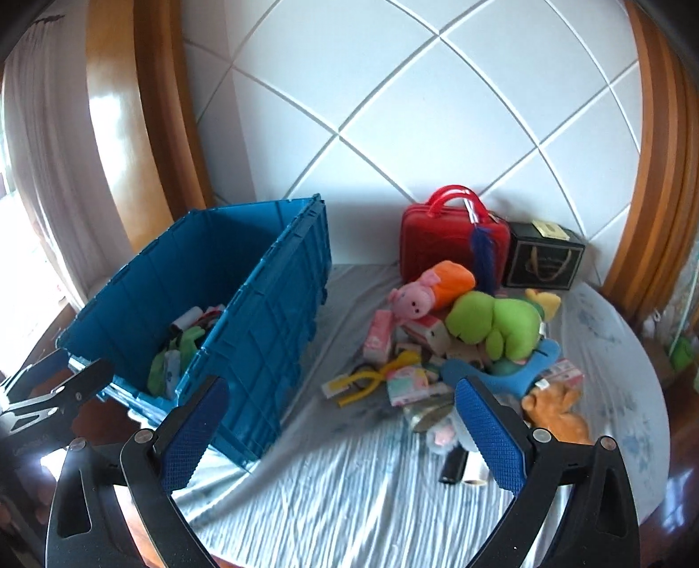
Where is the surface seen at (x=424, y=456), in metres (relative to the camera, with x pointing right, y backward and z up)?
(0.139, -0.413, -0.312)

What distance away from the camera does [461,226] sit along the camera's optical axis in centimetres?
62.9

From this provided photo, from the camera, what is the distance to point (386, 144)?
0.691 m

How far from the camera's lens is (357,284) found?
842 millimetres

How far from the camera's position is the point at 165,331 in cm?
57.5

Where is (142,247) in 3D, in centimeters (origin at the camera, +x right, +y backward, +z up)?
(-78.8, -82.6, 14.8)

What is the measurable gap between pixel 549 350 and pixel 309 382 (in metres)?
0.504

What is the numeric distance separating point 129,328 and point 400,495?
0.647m

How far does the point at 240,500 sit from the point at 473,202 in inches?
32.52

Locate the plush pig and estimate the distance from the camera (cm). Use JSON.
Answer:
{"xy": [413, 299], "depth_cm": 50.1}

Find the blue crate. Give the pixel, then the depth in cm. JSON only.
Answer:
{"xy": [263, 304], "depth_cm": 35.9}

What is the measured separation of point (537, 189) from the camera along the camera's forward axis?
0.672 metres

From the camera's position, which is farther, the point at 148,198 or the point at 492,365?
the point at 148,198

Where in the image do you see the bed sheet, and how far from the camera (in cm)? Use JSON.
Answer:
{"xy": [371, 491], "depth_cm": 37.0}

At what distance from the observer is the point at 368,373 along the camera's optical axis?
0.533 metres

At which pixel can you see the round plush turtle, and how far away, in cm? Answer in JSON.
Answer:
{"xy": [495, 324], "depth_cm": 48.0}

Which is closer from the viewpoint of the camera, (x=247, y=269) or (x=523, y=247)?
(x=523, y=247)

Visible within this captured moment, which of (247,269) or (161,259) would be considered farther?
(247,269)

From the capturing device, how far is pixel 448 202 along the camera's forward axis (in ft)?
2.309

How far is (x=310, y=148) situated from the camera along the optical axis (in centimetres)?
72.4

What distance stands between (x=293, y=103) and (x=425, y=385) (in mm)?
773
